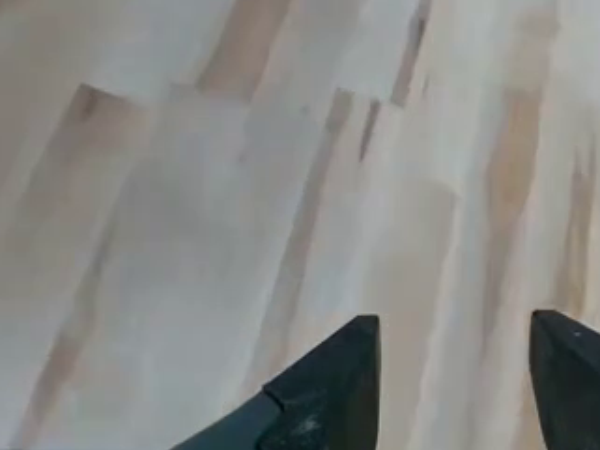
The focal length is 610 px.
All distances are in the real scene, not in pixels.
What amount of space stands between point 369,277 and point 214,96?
0.443 ft

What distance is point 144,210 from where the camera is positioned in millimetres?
325

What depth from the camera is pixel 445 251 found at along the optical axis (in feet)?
1.12

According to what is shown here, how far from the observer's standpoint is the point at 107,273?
31.2cm

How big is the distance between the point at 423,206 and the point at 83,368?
196mm

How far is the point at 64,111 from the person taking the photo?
33.9 cm

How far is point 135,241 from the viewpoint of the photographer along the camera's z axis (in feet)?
1.05

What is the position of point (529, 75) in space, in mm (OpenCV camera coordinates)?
(157, -103, 397)

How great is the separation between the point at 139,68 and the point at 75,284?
0.414 ft

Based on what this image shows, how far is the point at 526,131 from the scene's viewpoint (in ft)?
1.25

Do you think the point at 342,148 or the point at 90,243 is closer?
the point at 90,243

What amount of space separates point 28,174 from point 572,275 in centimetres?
30.4

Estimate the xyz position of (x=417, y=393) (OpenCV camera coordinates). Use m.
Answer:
(0.062, 0.088, 0.311)

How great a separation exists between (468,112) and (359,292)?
0.14 m

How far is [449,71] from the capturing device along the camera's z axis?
38.8 cm

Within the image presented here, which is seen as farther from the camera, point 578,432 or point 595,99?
point 595,99

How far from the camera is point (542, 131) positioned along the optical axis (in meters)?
0.38

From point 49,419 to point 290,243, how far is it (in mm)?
138

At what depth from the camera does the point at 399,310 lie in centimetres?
32.5

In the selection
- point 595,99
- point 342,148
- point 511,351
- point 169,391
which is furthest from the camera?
point 595,99

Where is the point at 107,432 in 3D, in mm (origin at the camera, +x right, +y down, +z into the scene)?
(-85, 94, 286)

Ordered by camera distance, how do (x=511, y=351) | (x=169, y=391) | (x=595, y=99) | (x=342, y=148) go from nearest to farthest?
1. (x=169, y=391)
2. (x=511, y=351)
3. (x=342, y=148)
4. (x=595, y=99)

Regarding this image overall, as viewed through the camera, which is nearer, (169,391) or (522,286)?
(169,391)
